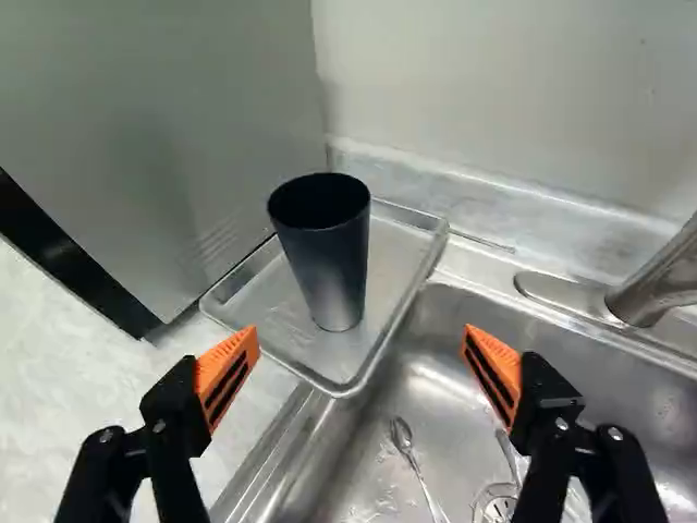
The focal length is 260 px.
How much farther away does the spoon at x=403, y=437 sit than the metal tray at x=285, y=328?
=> Depth difference is 10.1 cm.
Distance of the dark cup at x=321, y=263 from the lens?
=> Maybe 22.1 cm.
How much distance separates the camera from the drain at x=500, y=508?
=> About 37.4 cm.
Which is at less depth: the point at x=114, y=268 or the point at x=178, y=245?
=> I'd say the point at x=114, y=268.
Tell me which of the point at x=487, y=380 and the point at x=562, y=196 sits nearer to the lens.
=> Going with the point at x=487, y=380.
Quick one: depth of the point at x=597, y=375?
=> Around 33.6 cm.
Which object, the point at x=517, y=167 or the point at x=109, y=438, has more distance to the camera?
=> I'd go with the point at x=517, y=167.
